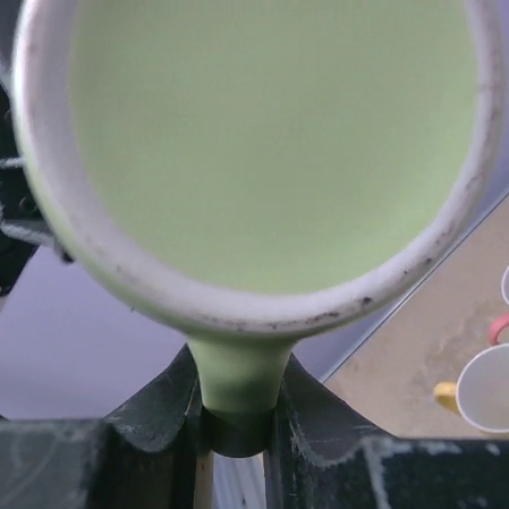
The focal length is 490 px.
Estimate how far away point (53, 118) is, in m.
0.071
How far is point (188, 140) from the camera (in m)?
0.074
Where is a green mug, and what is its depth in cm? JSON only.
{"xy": [260, 135], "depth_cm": 7.5}
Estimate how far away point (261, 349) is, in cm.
8.5
